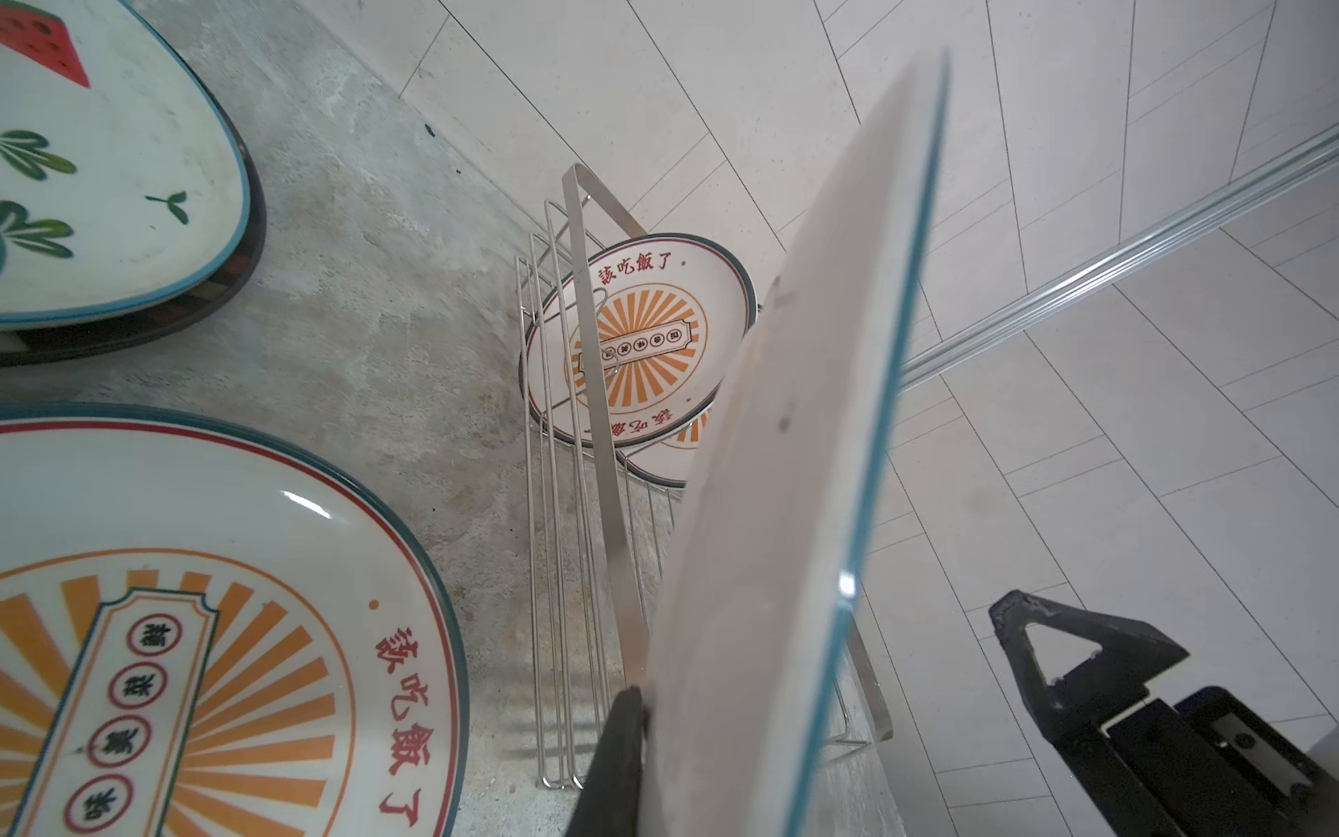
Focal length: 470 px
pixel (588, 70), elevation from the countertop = 13 cm.
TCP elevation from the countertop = 16 cm.
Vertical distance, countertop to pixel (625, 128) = 12 cm.
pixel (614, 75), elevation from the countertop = 15 cm.
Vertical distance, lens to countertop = 23 cm.
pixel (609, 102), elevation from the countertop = 13 cm.
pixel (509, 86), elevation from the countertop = 7 cm.
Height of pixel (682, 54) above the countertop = 21 cm.
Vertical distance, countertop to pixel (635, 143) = 12 cm.
